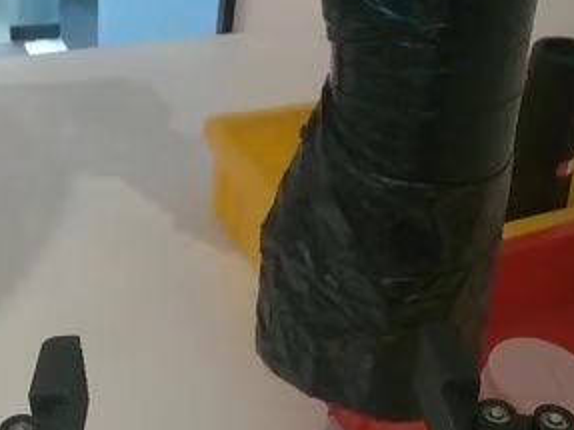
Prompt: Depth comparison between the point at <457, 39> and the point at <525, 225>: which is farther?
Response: The point at <525, 225>.

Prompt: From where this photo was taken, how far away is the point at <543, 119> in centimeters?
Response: ~47.6 centimetres.

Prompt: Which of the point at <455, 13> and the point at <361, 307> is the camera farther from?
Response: The point at <361, 307>.

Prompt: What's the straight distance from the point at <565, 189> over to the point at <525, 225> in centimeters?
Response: ~4.6 centimetres.

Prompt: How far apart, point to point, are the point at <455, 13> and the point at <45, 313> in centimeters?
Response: ~37.5 centimetres.

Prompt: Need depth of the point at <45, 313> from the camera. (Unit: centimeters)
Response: ~47.2 centimetres.

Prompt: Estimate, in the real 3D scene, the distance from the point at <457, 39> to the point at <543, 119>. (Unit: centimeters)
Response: ~33.3 centimetres.

